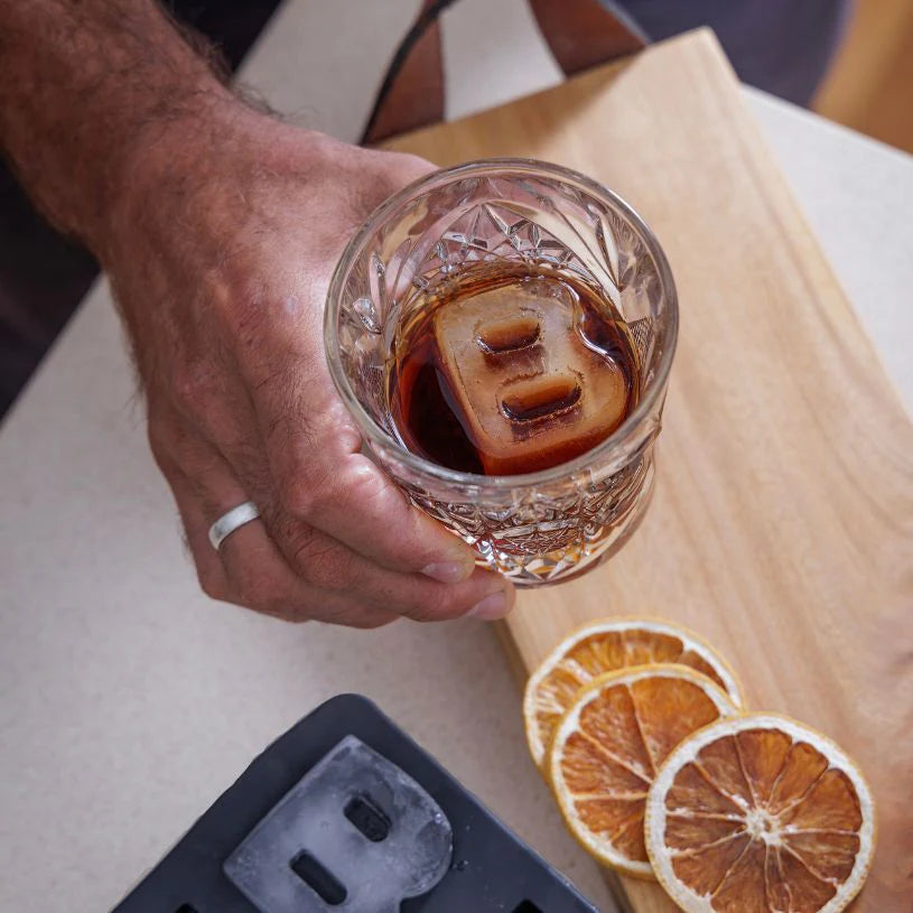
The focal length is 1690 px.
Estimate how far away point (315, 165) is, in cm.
49.5
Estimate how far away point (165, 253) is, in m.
0.501
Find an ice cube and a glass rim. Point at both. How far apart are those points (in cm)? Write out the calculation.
Ice cube: pixel (527, 376), depth ≈ 42.4 cm
Glass rim: pixel (539, 477), depth ≈ 39.3 cm
Gap across the image ≈ 2.5 cm
Depth gap = 42.4 - 39.3 = 3.1 cm
Straight-line distance = √(gap across the image² + depth gap²) = √(2.5² + 3.1²) = 4.0 cm
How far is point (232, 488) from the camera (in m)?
0.486
